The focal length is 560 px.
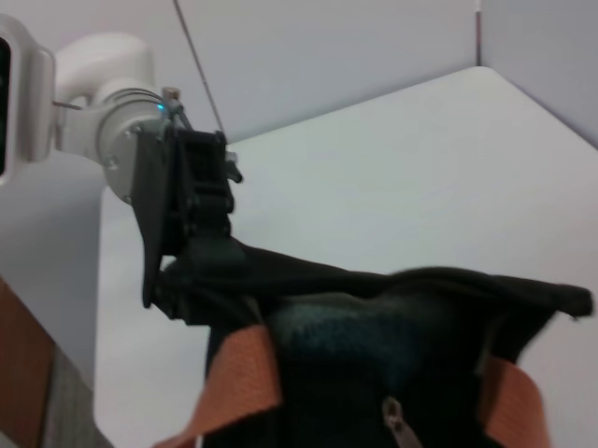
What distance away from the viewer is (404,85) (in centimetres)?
83.5

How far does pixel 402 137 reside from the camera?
0.740 m

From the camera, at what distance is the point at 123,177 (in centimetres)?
30.1

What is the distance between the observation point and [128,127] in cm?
29.8

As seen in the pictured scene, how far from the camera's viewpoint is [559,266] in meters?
0.531

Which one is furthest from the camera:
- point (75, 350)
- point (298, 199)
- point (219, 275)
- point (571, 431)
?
point (75, 350)

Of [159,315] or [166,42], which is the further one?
[166,42]

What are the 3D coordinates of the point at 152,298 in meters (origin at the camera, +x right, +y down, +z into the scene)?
(-0.068, 0.032, 0.252)

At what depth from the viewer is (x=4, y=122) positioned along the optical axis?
297 millimetres

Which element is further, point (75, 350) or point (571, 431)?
point (75, 350)

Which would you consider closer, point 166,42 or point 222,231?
point 222,231

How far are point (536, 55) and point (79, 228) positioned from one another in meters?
0.664

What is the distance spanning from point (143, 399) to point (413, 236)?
309mm

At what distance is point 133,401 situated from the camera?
51.2cm

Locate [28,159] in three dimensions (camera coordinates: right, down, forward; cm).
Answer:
(-15.4, -3.7, 31.9)

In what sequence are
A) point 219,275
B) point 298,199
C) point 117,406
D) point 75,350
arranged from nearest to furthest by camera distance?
point 219,275
point 117,406
point 298,199
point 75,350

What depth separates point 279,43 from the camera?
2.467 feet

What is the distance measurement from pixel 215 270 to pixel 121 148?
138 mm

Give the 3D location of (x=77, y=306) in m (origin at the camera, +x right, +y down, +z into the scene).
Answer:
(-0.372, 0.132, 0.929)

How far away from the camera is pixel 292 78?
0.786m

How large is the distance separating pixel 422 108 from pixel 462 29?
13.0 centimetres

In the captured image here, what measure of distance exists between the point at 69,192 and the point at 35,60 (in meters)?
0.521

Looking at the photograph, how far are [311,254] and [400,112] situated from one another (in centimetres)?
28.7
